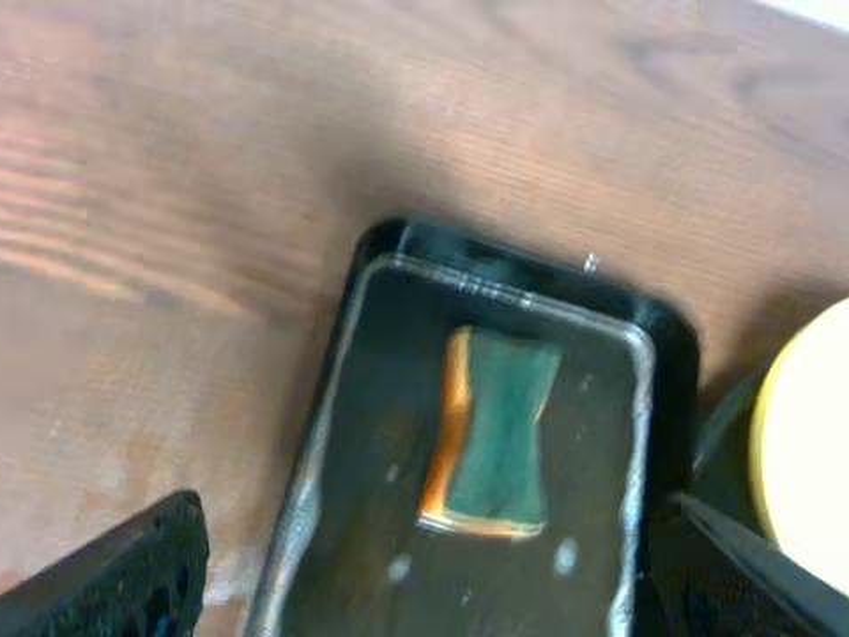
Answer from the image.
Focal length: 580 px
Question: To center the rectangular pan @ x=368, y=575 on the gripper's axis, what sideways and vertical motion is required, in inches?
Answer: left by 1.1; down by 5.9

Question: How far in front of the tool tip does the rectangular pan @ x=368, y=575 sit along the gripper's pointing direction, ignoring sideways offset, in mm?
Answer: 114

